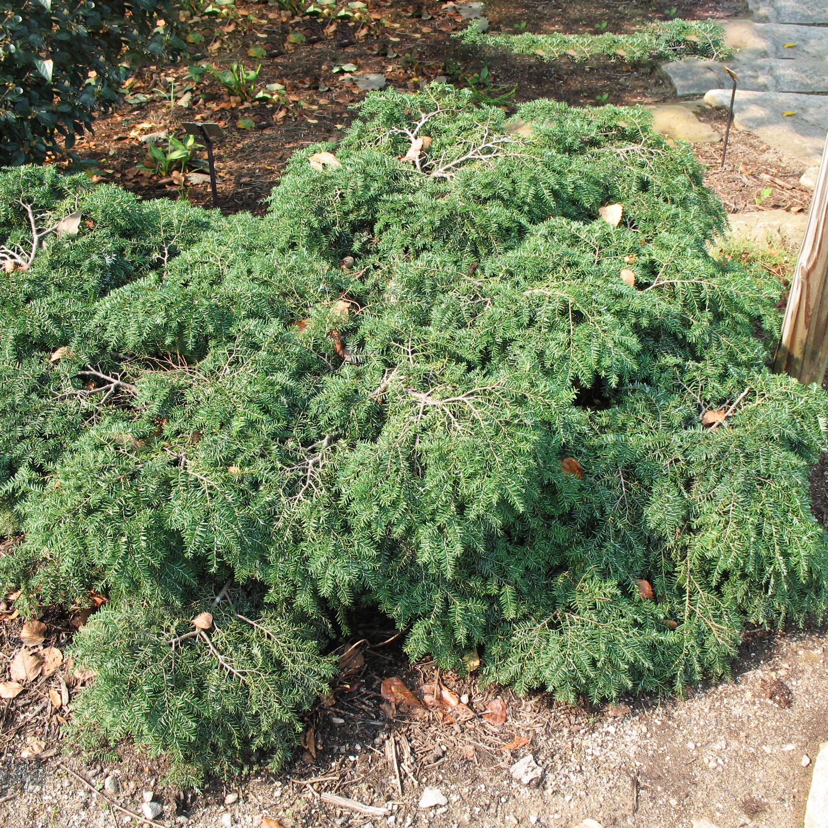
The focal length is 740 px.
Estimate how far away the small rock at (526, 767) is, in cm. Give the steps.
Edges: (513, 778), (535, 762)
True size ≈ 9.0 cm
Size in the image = √((535 − 513)² + (778 − 762)²) = 27 px
Distance = focal length × true size / size in the image = 740 × 9.0 / 27 = 246.7 cm
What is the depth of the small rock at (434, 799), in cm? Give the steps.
Edges: (419, 800), (448, 800)
True size ≈ 9.2 cm
Size in the image = 448 − 419 = 29 px
Distance = focal length × true size / size in the image = 740 × 9.2 / 29 = 234.8 cm
